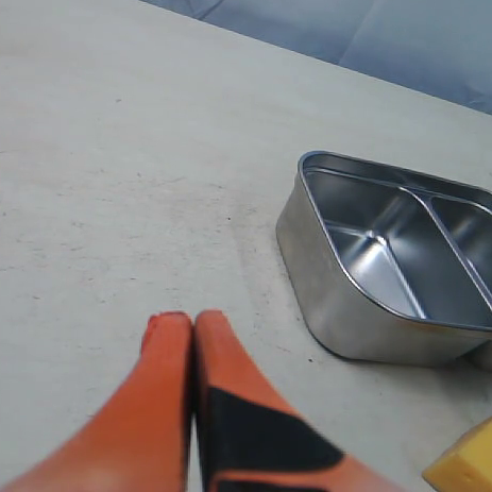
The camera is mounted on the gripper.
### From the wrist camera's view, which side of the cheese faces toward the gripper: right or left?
left

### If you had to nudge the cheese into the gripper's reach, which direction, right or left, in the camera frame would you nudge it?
left

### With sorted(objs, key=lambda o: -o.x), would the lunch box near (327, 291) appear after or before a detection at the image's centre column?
before

